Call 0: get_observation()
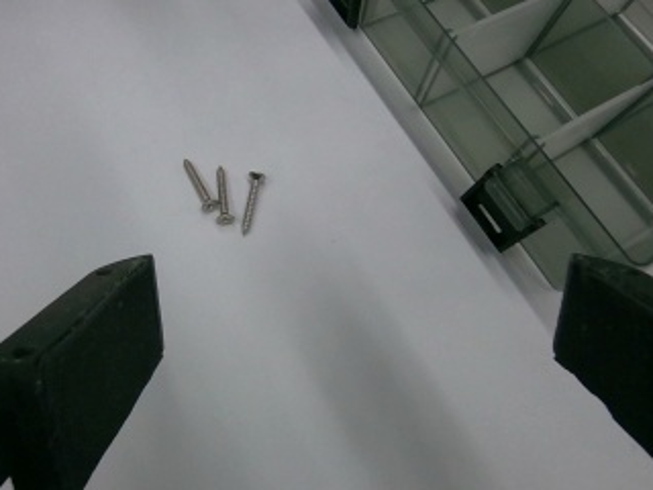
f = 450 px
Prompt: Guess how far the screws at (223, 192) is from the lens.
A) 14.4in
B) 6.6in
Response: B)

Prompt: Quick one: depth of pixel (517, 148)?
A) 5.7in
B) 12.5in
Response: A)

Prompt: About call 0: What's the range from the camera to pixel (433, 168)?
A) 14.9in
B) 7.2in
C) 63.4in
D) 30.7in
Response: B)

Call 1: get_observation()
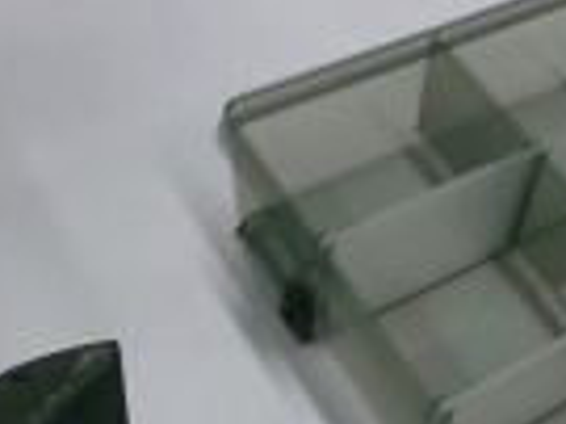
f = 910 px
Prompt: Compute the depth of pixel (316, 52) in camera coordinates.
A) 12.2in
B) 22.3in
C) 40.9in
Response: A)

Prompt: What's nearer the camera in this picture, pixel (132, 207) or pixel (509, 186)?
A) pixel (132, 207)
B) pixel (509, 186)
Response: B)

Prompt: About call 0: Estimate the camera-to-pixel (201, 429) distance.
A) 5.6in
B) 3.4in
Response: A)

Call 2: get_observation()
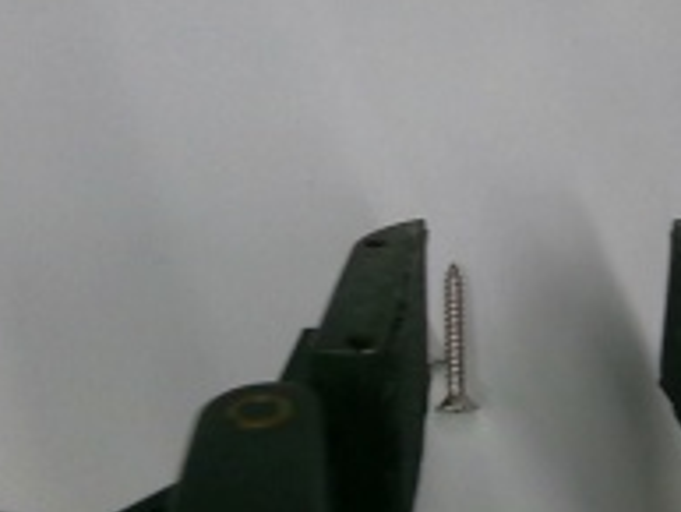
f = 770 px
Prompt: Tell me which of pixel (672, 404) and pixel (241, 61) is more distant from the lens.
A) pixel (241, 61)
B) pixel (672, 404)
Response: A)

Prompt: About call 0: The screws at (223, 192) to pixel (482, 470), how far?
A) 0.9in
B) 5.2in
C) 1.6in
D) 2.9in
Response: B)

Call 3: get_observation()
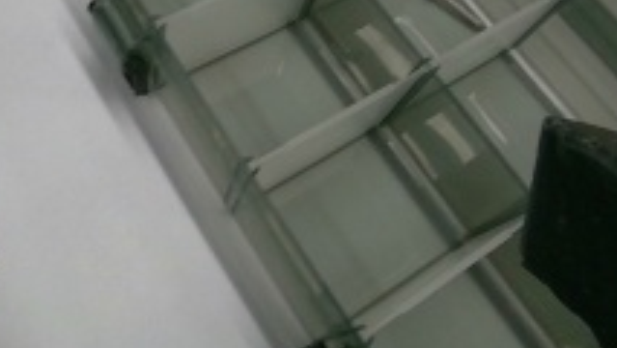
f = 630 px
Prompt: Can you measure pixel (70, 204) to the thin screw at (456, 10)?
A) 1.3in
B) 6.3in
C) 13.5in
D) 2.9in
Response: B)

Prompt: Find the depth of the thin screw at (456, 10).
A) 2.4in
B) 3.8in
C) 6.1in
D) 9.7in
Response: D)

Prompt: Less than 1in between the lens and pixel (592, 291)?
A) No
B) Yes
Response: A)

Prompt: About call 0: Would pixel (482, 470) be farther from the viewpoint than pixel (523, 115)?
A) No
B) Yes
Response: A)

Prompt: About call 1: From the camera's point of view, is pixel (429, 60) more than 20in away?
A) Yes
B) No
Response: B)

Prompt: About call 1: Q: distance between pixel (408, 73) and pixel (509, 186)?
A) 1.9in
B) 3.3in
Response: A)

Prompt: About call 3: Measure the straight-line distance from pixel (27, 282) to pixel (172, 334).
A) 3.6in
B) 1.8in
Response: B)

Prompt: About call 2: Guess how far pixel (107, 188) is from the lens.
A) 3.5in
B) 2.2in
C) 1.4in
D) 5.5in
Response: D)

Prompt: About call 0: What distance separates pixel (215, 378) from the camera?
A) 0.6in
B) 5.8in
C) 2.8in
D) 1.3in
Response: B)

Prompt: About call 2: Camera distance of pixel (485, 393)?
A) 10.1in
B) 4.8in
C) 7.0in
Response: B)

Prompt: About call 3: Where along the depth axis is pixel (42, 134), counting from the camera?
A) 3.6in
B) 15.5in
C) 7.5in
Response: C)

